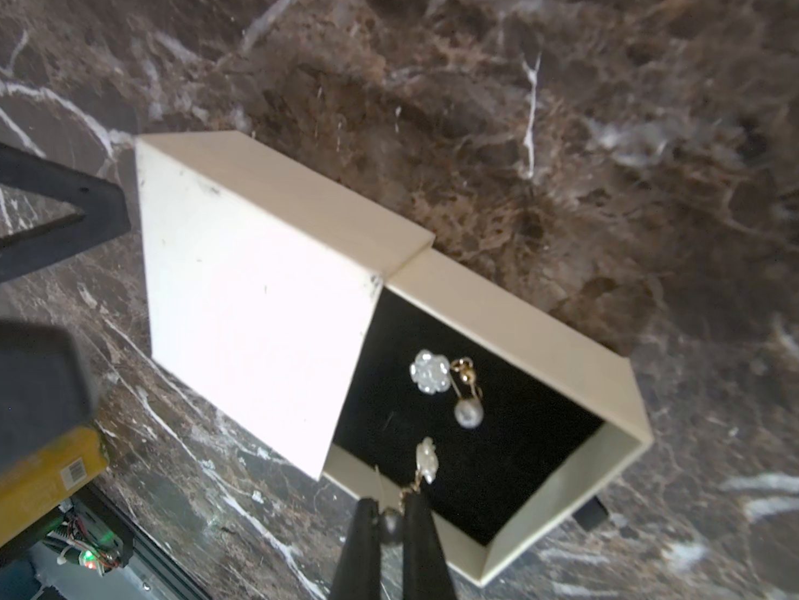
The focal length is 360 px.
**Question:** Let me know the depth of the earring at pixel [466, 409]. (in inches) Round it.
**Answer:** about 4 in

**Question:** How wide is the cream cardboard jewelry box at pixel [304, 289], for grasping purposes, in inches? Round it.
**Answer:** about 3 in

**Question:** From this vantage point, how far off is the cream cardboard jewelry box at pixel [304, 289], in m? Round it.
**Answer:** about 0.09 m

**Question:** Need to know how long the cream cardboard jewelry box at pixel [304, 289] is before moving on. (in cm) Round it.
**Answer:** about 14 cm

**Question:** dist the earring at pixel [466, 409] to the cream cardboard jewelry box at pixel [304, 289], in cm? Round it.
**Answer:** about 5 cm

